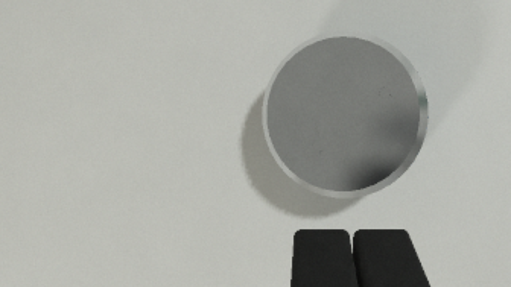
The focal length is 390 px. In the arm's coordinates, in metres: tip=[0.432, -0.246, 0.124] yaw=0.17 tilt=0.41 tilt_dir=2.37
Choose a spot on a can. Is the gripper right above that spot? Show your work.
Can: pixel (345, 114)
Going straight down, the gripper lands at: (383, 184)
Error right in the picture ≈ -0.017 m
Error up in the picture ≈ 0.038 m
Picture right, in the arm's axes = (cos(yaw), sin(yaw)) = (cos(0.17), sin(0.17)) = (0.986, 0.169)
Picture up, in the arm's axes = (-sin(yaw), cos(yaw)) = (-0.169, 0.986)
Move = error right × picture right + error up × picture up = -0.017 × (0.986, 0.169) + 0.038 × (-0.169, 0.986) = (-0.023, 0.035) m
New position = tip + move = (0.432, -0.246) + (-0.023, 0.035) = (0.409, -0.211) m
Distance to move = √((-0.023)² + 0.035²) = 0.042 m
Lined up (within 0.02 m)? 0.042 ≥ 0.02, so no
